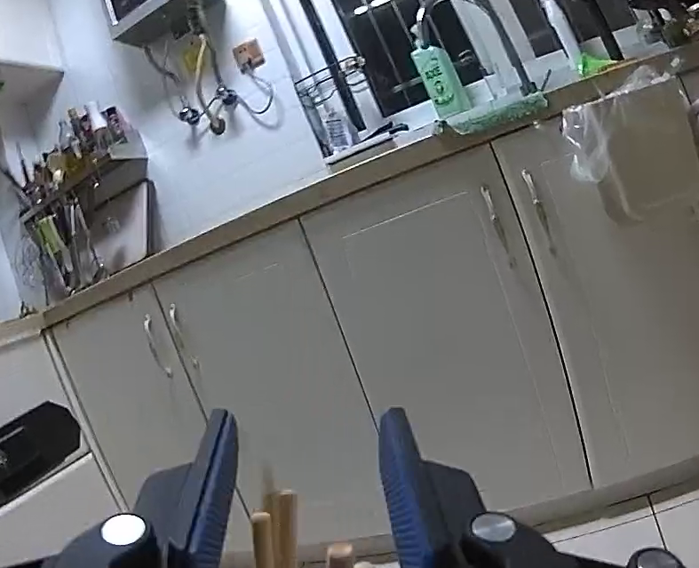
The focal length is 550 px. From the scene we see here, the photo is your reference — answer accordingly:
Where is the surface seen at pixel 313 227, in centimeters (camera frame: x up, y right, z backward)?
(10.4, -6.6, -100.0)

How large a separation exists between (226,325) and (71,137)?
3.583 ft

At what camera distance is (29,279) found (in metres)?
1.725

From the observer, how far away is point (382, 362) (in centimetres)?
100.6

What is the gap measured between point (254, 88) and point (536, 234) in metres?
1.042

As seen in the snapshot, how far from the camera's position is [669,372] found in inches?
33.02

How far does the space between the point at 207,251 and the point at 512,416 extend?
0.672 m

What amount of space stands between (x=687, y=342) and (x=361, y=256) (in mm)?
609

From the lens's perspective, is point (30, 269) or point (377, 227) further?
point (30, 269)

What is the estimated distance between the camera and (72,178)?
5.248 ft

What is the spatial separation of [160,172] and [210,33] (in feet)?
1.587

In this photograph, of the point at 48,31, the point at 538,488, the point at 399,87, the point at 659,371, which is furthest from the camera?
the point at 48,31

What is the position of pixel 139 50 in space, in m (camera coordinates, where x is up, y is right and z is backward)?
(0.795, -0.695, -1.631)

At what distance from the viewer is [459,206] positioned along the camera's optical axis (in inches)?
35.95

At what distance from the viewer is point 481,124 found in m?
0.873

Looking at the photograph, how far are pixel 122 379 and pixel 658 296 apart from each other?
113.7 cm

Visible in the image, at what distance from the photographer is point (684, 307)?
803mm

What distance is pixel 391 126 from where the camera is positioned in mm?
1530

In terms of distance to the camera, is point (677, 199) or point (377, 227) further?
point (377, 227)

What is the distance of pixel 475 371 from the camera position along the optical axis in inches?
37.69

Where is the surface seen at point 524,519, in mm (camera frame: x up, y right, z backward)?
(-467, 358, -987)

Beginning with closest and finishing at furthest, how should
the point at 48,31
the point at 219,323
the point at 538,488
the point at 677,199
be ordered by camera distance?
the point at 677,199 → the point at 538,488 → the point at 219,323 → the point at 48,31

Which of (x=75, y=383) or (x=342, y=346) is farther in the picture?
(x=75, y=383)
